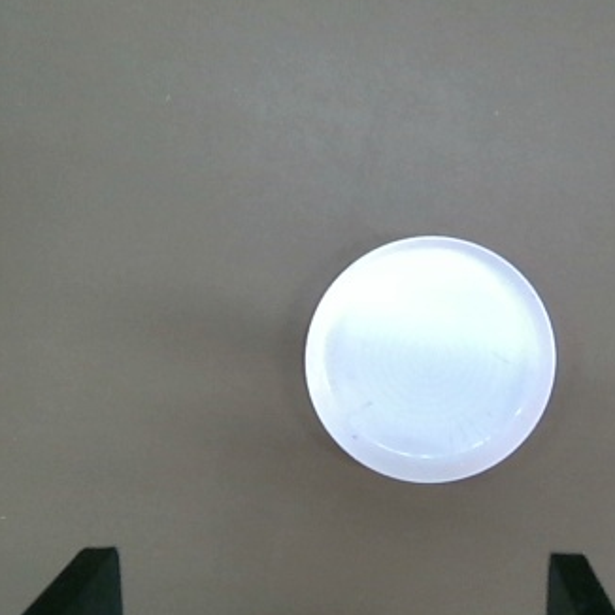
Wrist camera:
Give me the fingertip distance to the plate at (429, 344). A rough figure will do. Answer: It's 38 centimeters.
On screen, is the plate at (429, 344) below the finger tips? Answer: No.
